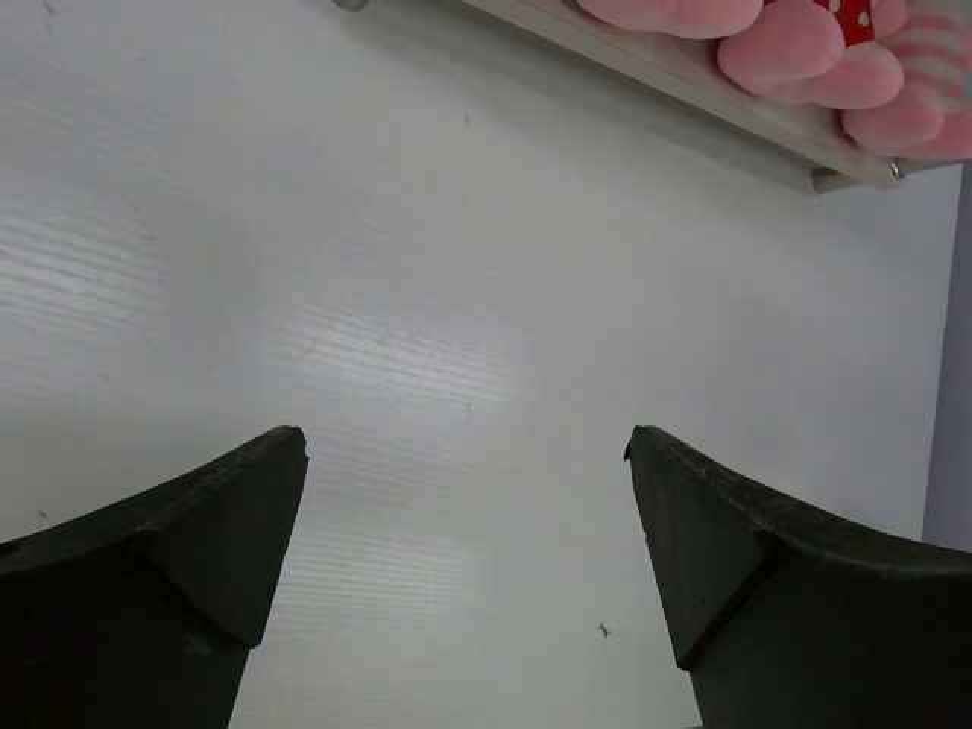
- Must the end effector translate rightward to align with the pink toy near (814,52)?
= Yes.
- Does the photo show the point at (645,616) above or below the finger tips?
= Below.
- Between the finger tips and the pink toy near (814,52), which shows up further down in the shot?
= The finger tips.
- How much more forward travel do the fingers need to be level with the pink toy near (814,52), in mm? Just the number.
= 221
